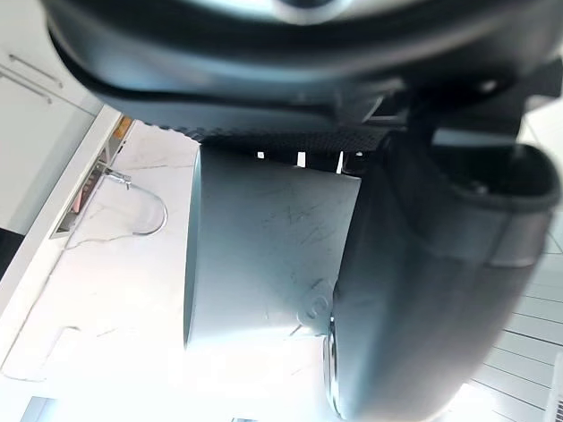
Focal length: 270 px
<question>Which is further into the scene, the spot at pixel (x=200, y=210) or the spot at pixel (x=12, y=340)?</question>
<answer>the spot at pixel (x=12, y=340)</answer>
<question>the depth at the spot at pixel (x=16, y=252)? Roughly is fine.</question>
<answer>around 28 in</answer>
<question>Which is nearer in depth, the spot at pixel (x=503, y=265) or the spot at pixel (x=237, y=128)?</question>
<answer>the spot at pixel (x=503, y=265)</answer>
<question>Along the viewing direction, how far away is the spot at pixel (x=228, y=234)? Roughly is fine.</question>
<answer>around 3 in</answer>
